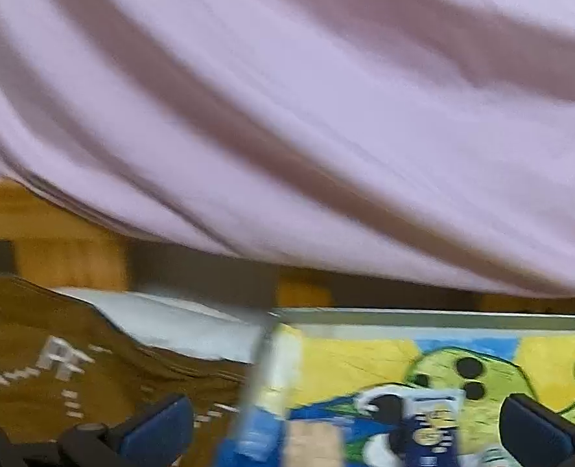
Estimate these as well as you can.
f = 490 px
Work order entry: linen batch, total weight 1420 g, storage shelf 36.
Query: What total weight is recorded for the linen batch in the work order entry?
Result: 1420 g
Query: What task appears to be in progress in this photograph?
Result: Possibly handling or sorting fabric items
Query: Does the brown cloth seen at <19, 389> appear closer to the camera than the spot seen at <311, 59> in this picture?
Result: yep
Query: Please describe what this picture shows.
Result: A pale pinkish-purple fabric hangs across the upper part of the view, above a brown cloth with white markings and a colourful surface with cartoon-like designs, while two dark gripper tips appear at the lower edge.
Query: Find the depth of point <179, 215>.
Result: approx. 37.7 cm
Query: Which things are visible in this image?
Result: Pale purple fabric, brown cloth, white material, colourful cartoon-patterned surface, small packages, gripper tips
